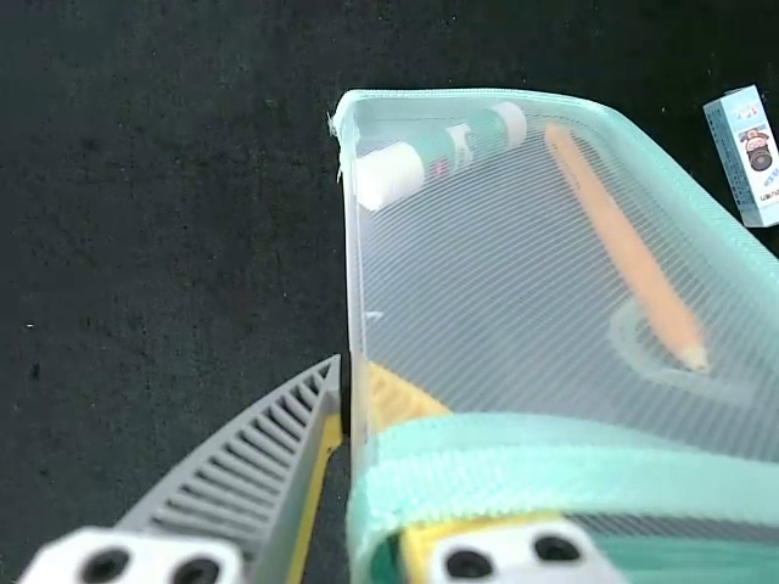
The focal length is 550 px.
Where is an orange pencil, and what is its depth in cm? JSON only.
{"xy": [621, 250], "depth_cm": 21.0}
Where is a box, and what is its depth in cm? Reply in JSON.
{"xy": [745, 157], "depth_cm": 24.1}
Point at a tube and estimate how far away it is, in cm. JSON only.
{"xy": [432, 157], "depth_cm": 24.8}
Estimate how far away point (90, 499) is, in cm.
29.6
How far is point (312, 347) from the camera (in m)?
0.279
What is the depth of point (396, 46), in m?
0.263
